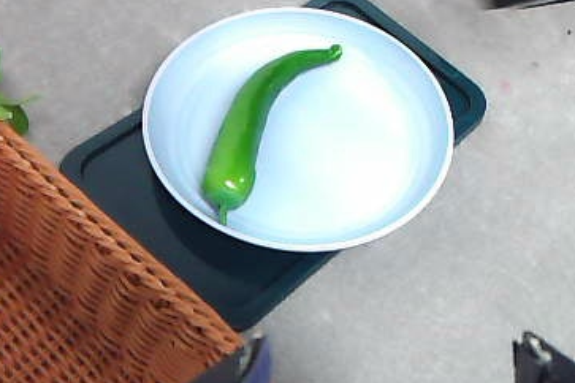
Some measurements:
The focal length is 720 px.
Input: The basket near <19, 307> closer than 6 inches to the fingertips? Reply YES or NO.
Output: NO
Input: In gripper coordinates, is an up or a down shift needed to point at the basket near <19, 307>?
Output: down
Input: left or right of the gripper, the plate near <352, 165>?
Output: left
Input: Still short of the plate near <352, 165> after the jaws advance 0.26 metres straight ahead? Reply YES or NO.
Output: YES
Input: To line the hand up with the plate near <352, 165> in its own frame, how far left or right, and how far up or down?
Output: left: 1.1 inches; down: 2.7 inches
